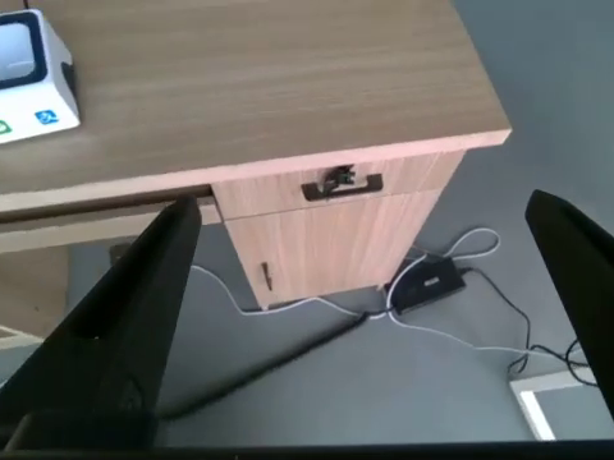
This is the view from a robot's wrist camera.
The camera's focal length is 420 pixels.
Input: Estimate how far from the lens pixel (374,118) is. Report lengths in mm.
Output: About 464 mm from the camera.
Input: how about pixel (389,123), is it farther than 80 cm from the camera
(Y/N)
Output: N.
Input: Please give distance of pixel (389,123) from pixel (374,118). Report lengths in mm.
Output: I get 18 mm.
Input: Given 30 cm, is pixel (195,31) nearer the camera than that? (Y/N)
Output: N.
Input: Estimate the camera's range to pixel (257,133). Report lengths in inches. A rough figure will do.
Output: I'd estimate 18 in.
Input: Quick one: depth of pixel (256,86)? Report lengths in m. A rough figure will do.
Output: Maybe 0.47 m.
